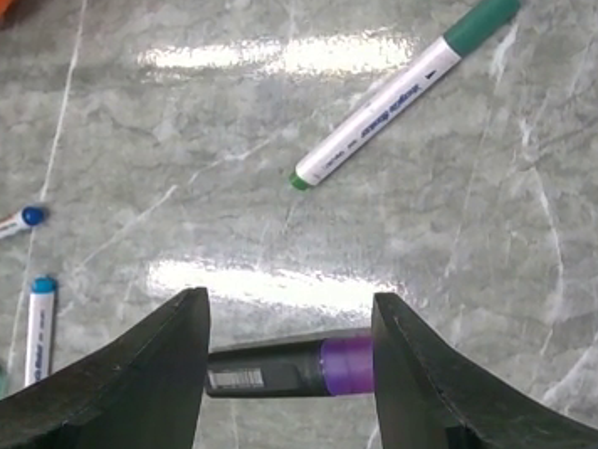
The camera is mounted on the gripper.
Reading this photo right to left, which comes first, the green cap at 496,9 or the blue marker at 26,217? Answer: the green cap
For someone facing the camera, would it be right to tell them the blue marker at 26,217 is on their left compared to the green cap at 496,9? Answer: no
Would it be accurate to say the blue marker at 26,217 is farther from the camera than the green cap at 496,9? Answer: yes
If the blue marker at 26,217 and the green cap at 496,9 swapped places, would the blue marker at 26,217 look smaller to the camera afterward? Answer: no
